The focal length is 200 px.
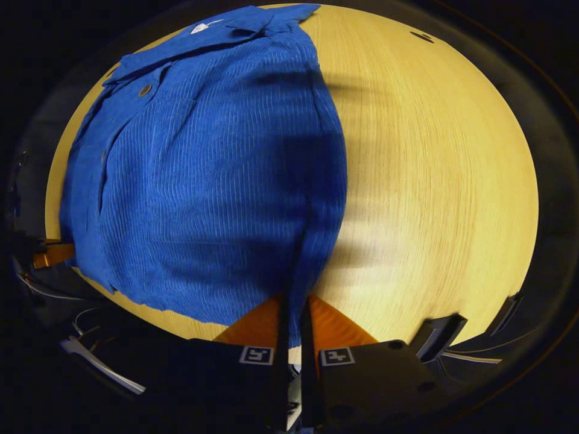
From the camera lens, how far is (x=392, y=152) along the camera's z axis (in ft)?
0.408

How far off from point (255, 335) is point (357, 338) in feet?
0.174

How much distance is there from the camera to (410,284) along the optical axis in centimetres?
12.5

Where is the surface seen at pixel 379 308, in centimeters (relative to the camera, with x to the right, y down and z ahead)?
(7.4, 8.4, 12.8)

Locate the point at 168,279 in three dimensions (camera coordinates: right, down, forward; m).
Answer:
(-0.104, 0.060, 0.134)

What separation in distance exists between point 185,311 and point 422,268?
8.30 inches

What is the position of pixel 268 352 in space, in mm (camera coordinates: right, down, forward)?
(-9, 64, 61)

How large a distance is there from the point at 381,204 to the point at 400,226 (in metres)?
0.024

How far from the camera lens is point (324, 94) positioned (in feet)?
0.380

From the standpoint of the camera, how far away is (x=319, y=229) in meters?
0.124

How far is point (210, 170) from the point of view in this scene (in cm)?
12.9

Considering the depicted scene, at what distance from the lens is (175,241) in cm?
13.6

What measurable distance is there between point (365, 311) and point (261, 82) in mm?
229

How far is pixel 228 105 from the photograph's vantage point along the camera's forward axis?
12.5 centimetres

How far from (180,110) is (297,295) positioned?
0.192 meters

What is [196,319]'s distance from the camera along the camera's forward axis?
0.140 meters

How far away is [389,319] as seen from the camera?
128 mm

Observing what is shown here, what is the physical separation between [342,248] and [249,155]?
0.098 m
